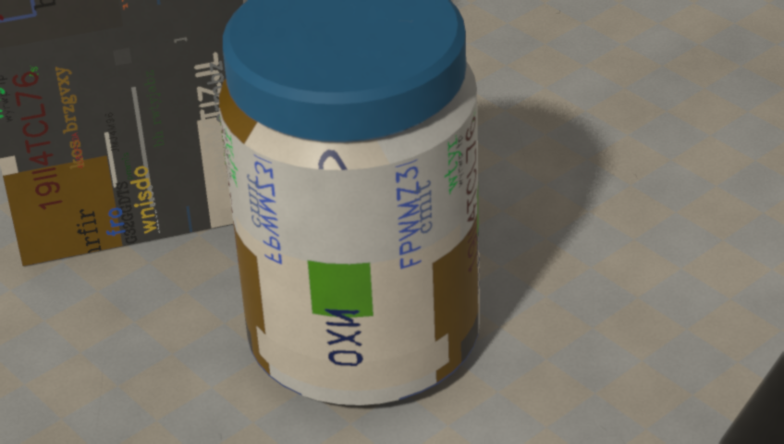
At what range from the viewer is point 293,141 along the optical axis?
0.452 metres

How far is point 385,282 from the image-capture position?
47.3 cm

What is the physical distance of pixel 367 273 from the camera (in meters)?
0.470

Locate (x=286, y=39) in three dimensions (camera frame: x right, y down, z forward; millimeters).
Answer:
(-27, -46, 459)

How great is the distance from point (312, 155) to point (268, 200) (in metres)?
0.021

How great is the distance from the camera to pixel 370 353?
0.488 metres

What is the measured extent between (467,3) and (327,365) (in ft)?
0.714

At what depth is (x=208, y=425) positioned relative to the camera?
504 millimetres

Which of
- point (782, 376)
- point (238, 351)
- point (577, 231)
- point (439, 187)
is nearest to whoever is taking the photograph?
point (782, 376)

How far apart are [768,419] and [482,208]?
0.992 feet

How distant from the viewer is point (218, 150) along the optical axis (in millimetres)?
553

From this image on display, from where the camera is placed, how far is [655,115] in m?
0.609

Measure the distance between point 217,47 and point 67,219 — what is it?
7.3 centimetres

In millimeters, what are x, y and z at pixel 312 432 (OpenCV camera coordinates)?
(-22, 58, 501)

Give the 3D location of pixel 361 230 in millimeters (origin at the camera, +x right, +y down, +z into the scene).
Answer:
(-8, 2, 461)

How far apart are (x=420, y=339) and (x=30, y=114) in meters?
0.134

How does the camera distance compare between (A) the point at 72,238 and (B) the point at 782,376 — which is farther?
(A) the point at 72,238

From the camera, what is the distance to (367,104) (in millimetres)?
440

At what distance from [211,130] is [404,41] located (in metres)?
0.110

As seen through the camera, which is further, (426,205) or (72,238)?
(72,238)

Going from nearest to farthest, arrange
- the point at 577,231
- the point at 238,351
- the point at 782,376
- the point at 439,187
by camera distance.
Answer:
the point at 782,376 < the point at 439,187 < the point at 238,351 < the point at 577,231

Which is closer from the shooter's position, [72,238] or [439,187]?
[439,187]

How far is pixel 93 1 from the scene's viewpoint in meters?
0.510
